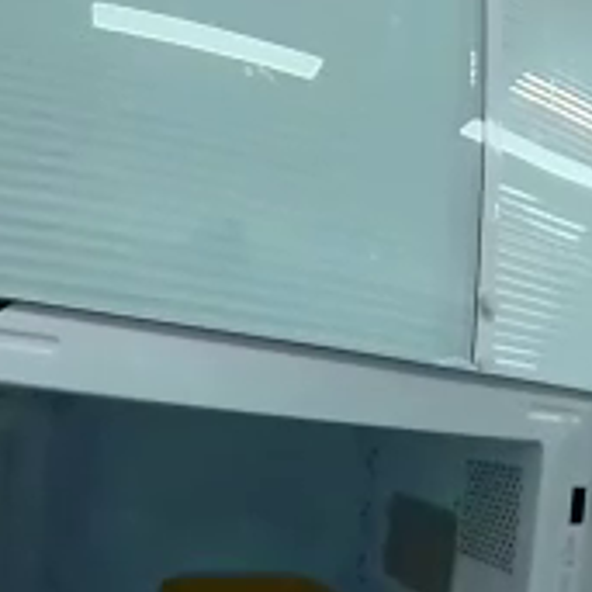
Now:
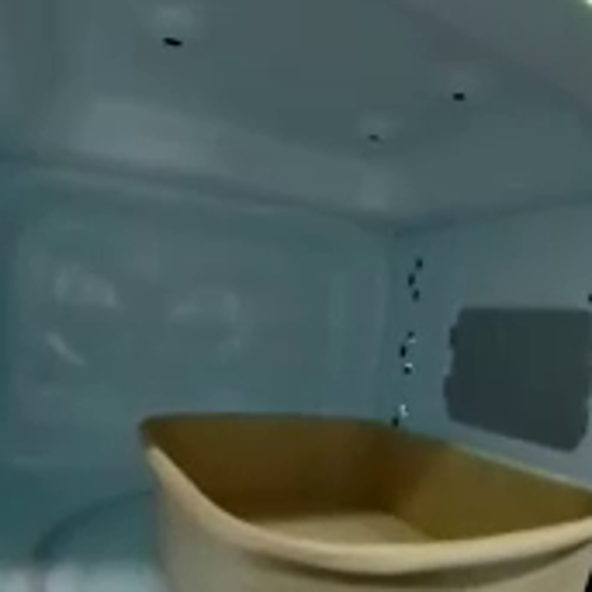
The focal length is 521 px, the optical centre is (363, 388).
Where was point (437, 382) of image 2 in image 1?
[380, 542]
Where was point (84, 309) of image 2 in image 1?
[134, 488]
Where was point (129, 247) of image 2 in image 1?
[165, 445]
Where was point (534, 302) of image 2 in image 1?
[428, 499]
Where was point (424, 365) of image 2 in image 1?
[373, 527]
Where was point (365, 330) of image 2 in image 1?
[338, 496]
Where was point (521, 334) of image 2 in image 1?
[421, 519]
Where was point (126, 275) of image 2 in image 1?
[163, 464]
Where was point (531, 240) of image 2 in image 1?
[428, 453]
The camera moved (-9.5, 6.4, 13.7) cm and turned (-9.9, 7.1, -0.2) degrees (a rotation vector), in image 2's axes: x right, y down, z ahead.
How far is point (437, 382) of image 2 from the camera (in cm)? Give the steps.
Same point in image 1: (380, 542)
Lens distortion: small
Corrected for the turn = (380, 542) rotated by (9.9, -7.1, 0.2) degrees = (315, 448)
Parallax in x = 315 − 437 = -122 px
Pixels from centre = 315 − 363 = -48 px
Depth = (focal length × move right − pixels from centre × move ahead) / parallax = (521 × (-9.5) − (-48) × 13.7) / (-122) = (-4949.5 − (-657.6)) / (-122) = -4291.9 / (-122) = 35.2 cm
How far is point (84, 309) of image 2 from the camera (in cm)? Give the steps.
Same point in image 1: (134, 488)
Lens distortion: too large to triangulate
Depth ≈ 30.3 cm
